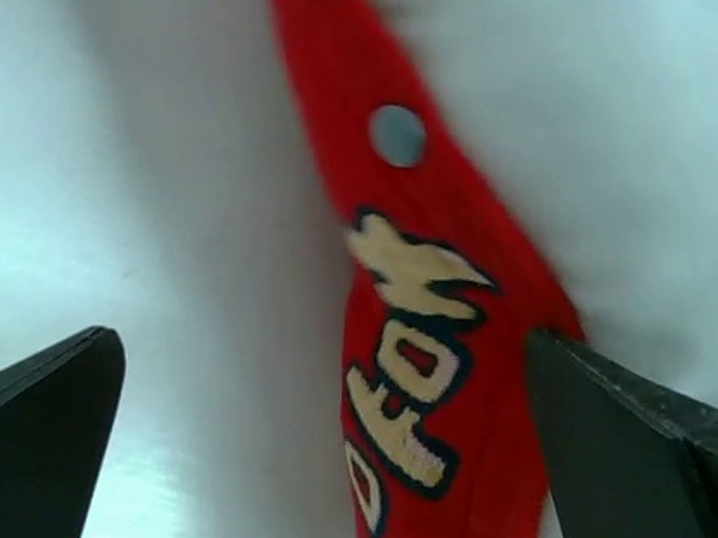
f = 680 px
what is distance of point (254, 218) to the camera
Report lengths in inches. 9.0 in
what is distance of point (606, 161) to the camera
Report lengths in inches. 5.9 in
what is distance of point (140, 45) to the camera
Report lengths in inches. 7.7 in
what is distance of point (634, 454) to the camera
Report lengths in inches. 3.7 in
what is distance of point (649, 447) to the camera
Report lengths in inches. 3.5 in
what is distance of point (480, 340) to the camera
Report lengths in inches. 6.1 in
